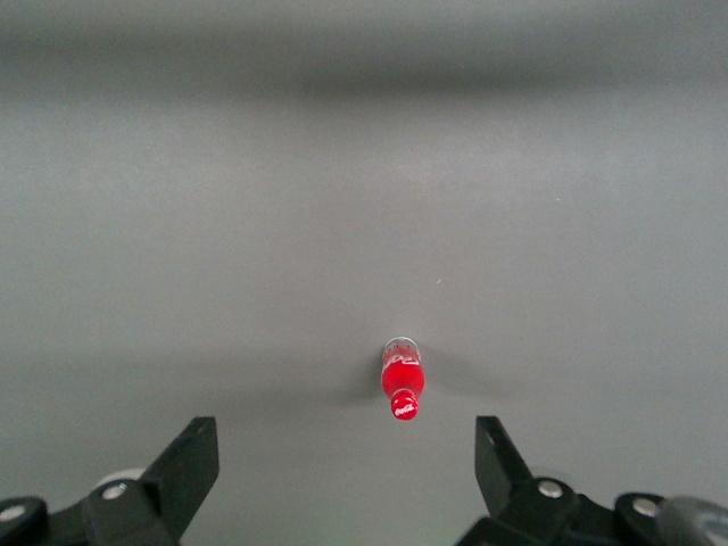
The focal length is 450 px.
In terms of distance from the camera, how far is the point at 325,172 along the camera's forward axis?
1.984 ft

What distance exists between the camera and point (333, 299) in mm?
628

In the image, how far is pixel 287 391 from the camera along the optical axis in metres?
0.645

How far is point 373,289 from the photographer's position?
626mm

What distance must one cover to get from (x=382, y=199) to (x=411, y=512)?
0.465 meters

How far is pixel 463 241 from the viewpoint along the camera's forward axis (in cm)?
61.4

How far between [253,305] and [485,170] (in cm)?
36.7

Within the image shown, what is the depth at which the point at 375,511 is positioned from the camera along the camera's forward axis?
0.678 m

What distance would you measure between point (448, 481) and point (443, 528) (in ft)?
0.275

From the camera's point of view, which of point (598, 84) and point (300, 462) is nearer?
point (598, 84)

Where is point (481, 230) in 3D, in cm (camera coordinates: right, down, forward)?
(15.0, -5.3, 61.1)

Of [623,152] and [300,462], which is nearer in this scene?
[623,152]

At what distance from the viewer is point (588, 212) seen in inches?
23.71

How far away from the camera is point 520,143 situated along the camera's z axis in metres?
0.594

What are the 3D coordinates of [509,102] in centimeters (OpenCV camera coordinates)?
(17.9, -21.7, 58.9)

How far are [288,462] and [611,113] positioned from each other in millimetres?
654

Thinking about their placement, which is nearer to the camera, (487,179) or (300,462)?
(487,179)

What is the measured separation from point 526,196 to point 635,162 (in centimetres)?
14.5

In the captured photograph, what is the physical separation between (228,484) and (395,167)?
53.2cm

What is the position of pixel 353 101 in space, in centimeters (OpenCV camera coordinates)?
(-2.3, -22.0, 59.1)

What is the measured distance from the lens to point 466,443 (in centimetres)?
67.2
